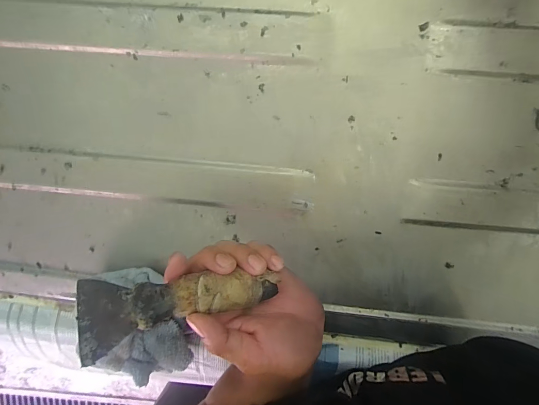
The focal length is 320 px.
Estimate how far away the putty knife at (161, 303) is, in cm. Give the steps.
Edge pixels: (76, 307), (277, 294)
Actual span across the view ≈ 14.9 cm
Span in pixels = √((277 - 76)² + (307 - 294)²) = 201 px
Distance = focal length · actual span / span in pixels = 320 · 14.9 / 201 = 23.7 cm
